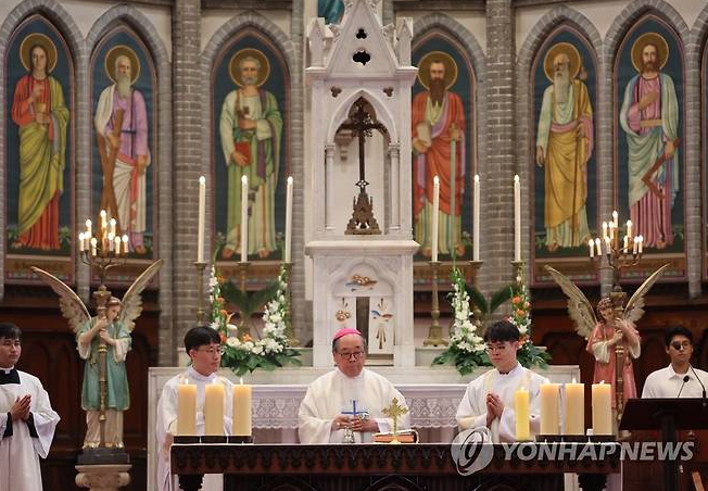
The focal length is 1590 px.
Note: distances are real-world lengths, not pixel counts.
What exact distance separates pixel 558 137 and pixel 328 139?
294 inches

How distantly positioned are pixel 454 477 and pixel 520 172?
11860 mm

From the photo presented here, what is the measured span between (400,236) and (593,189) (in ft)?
24.1

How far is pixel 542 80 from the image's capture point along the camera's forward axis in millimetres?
19312

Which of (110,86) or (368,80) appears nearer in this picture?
(368,80)

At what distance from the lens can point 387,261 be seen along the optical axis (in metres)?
12.0

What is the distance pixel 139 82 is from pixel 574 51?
5270 millimetres

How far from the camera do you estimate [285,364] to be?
39.6 ft

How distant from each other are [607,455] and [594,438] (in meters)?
0.12

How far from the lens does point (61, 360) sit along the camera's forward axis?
1797 cm

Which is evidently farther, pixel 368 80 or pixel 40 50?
pixel 40 50

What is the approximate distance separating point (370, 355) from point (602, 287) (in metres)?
7.13

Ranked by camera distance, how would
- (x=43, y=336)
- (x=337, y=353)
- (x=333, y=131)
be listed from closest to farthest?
(x=337, y=353), (x=333, y=131), (x=43, y=336)

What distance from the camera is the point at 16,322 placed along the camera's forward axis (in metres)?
17.7

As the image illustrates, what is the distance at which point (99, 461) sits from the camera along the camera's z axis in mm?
14586

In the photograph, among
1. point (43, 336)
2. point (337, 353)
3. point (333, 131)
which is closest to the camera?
point (337, 353)

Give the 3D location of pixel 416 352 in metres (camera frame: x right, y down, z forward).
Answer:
(0.48, 0.83, 12.28)

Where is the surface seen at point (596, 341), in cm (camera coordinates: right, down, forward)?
(206, 82, 1348)

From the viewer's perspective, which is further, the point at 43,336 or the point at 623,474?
the point at 43,336

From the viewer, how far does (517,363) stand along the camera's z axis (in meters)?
9.17

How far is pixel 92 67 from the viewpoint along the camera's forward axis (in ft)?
61.7

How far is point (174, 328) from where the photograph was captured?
1883 cm

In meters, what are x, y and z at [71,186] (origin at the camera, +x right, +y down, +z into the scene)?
(-3.29, -0.69, 18.50)
